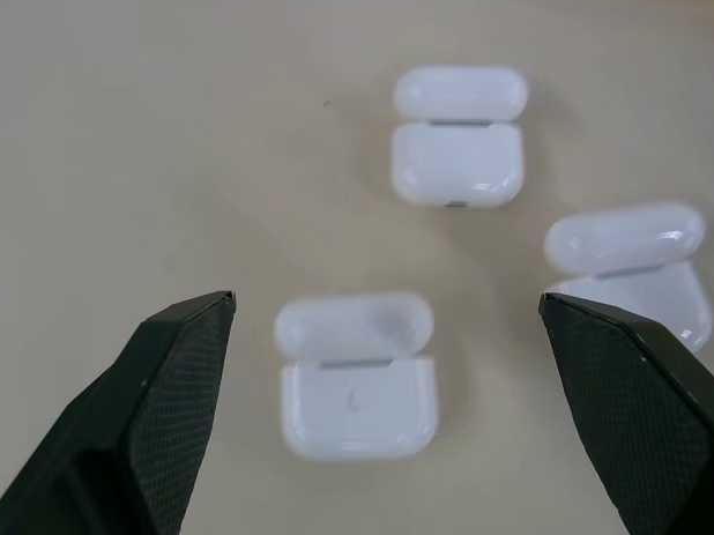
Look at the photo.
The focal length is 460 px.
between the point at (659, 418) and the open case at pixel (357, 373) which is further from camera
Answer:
the open case at pixel (357, 373)
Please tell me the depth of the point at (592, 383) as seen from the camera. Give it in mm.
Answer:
81 mm
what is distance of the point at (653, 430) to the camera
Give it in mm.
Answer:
66 mm
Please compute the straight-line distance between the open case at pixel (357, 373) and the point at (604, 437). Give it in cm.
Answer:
7.3 cm
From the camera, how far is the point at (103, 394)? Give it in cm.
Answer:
6.1 cm
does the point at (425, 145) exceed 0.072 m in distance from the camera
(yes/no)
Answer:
yes
